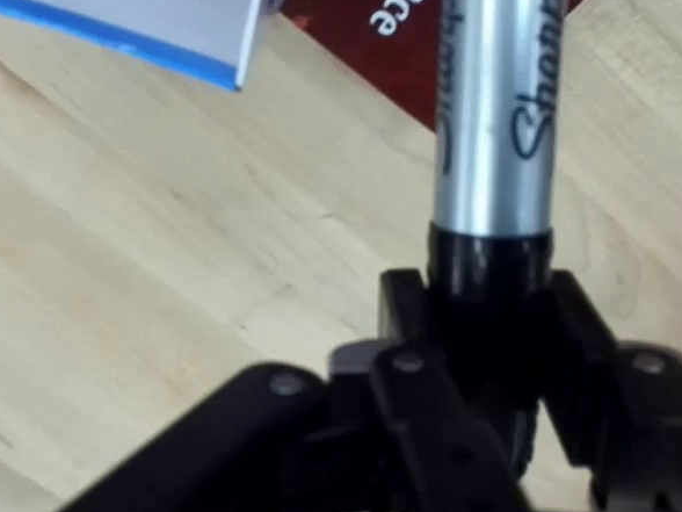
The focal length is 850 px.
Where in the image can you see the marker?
(503,74)

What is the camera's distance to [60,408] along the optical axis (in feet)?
1.478

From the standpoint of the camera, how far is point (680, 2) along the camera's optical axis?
31.5 centimetres

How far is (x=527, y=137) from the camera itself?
0.145 meters

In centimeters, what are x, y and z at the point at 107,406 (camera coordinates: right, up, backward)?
(-12.3, -7.9, -44.8)

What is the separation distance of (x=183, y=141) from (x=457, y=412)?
27.2 centimetres

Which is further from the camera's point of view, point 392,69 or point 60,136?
point 60,136

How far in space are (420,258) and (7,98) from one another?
0.626ft

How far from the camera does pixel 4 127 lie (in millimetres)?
363

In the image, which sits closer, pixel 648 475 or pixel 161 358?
pixel 648 475

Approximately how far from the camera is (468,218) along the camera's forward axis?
150 mm

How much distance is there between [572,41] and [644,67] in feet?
0.100

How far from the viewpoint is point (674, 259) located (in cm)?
37.5

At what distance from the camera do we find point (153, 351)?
42.5cm

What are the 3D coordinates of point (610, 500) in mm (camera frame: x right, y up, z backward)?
(39, -36, -125)

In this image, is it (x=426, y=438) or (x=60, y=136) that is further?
(x=60, y=136)

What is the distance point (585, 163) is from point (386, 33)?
0.364 feet

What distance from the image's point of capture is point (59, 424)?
1.503 ft
